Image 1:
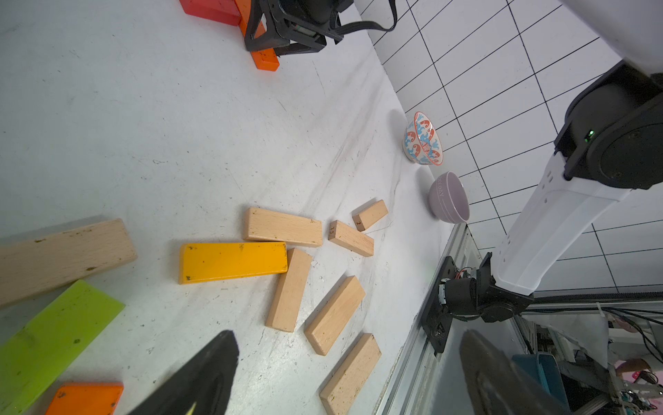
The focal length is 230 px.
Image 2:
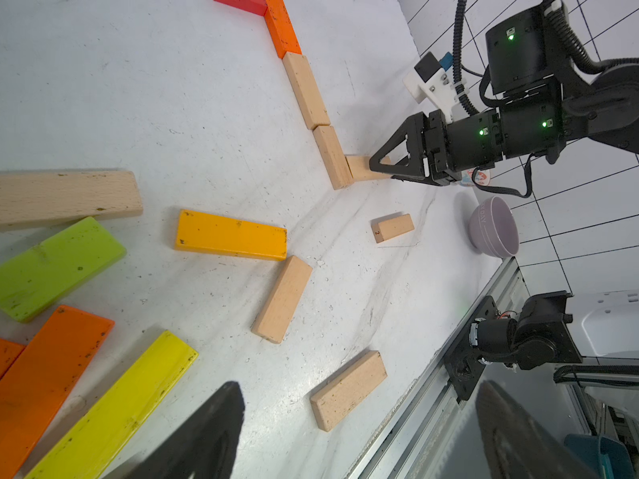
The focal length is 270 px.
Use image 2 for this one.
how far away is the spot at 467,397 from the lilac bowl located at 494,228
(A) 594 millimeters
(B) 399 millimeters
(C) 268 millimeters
(C)
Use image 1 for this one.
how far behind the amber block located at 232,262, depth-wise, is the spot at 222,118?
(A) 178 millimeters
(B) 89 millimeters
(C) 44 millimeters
(C)
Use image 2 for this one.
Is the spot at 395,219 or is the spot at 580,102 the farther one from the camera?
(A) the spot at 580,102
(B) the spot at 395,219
(B)
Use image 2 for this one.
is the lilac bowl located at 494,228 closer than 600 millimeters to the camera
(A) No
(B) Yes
(B)
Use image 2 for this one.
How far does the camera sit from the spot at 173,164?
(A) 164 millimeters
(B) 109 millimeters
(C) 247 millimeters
(C)
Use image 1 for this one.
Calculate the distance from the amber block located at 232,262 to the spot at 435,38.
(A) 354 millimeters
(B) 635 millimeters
(B)
